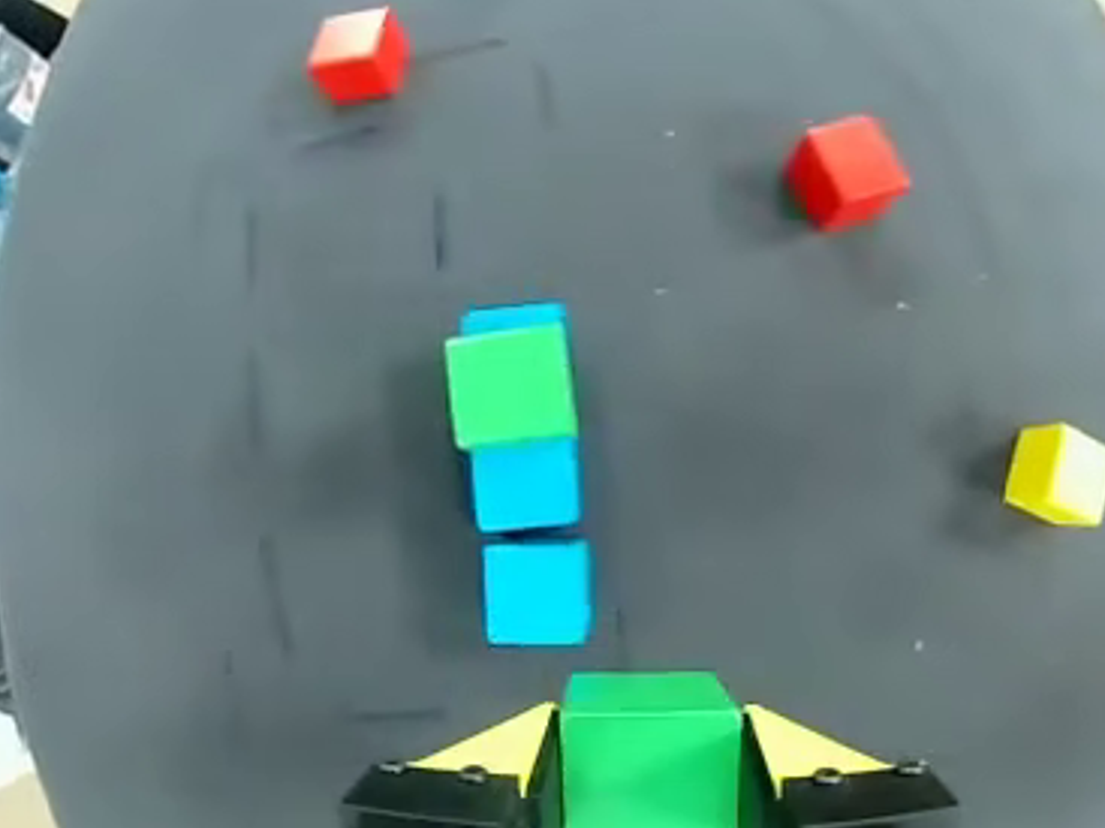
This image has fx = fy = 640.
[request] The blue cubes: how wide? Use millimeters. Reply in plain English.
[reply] The blue cubes are roughly 33 mm across.
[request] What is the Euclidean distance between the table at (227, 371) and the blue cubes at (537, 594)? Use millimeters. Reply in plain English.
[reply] The table and the blue cubes sit about 158 mm from each other.
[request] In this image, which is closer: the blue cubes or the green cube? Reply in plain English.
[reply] In this photo, of the blue cubes and the green cube, the one closer to the camera is the green cube.
